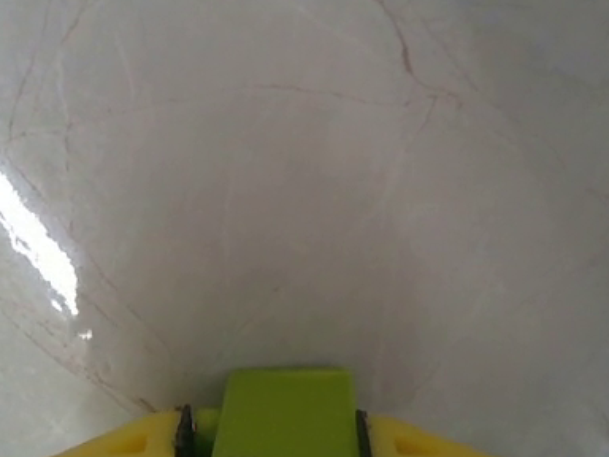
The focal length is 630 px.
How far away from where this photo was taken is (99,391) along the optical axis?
0.098 metres

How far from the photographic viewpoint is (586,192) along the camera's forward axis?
3.83 inches

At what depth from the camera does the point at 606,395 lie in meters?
0.108

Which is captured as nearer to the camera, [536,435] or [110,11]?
[110,11]

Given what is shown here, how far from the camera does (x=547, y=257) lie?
10.0 centimetres

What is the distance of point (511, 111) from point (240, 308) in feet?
0.163

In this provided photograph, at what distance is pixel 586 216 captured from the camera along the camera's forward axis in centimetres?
9.8

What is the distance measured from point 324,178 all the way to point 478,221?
2.5cm

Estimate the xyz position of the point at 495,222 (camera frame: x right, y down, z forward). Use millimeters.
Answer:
(29, -1, 97)

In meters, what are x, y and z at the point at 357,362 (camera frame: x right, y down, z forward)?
(0.008, 0.021, 0.101)

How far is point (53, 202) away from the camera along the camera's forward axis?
8.9 centimetres

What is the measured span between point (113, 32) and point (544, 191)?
6.7 cm

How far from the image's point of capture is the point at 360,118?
90mm

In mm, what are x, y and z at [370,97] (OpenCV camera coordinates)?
(9, -19, 90)

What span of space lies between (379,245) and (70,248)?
0.153ft

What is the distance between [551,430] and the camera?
109 mm

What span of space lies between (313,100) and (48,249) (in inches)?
1.77

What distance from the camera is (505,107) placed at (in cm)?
9.2

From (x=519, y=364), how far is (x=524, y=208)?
0.086 ft
